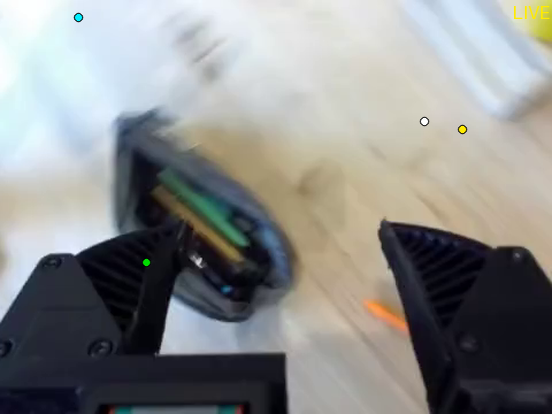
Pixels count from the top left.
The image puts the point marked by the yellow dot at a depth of 44.7cm.
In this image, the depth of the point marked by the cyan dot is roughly 51.5cm.
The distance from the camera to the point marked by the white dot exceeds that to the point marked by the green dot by 29.7cm.
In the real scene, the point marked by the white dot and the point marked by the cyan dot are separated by 43.1cm, point to point.
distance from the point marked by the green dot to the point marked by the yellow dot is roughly 39.6cm
